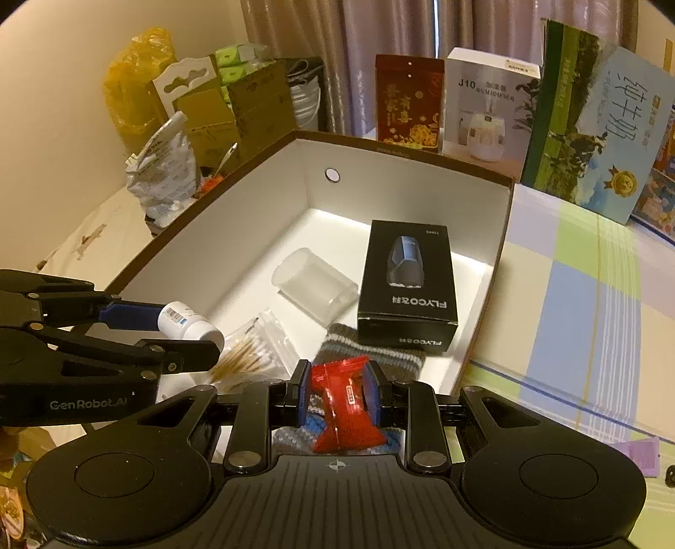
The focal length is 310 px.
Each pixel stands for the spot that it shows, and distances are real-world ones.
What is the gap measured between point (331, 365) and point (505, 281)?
8.32 inches

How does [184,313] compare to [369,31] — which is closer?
[184,313]

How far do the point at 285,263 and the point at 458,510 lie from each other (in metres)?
0.279

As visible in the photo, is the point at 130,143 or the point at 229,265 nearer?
the point at 229,265

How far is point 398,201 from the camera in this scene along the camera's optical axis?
0.322 metres

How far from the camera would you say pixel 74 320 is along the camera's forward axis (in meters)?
0.137

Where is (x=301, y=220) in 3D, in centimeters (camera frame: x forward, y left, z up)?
(39.0, 4.6, 8.9)

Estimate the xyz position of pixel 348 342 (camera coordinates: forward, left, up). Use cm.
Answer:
(26.2, -0.9, -4.2)

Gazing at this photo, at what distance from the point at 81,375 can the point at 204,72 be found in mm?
1411

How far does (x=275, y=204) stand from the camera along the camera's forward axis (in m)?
0.344

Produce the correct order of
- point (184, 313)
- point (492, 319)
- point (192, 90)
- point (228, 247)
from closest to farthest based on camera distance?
point (184, 313), point (492, 319), point (228, 247), point (192, 90)

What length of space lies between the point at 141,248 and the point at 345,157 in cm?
83.2

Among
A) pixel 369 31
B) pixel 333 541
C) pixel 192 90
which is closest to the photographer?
pixel 333 541

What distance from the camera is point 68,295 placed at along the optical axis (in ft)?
0.427

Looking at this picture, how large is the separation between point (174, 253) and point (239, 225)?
0.083 meters

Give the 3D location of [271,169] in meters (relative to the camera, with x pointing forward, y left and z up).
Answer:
(0.313, 0.071, 0.129)

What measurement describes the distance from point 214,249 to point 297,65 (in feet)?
3.988

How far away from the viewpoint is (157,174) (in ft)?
2.708

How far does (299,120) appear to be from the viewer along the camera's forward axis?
1230mm

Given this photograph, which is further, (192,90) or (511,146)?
(192,90)

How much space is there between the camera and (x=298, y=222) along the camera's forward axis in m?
0.389

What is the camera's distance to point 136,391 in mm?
102

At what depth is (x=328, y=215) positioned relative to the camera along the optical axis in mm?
390
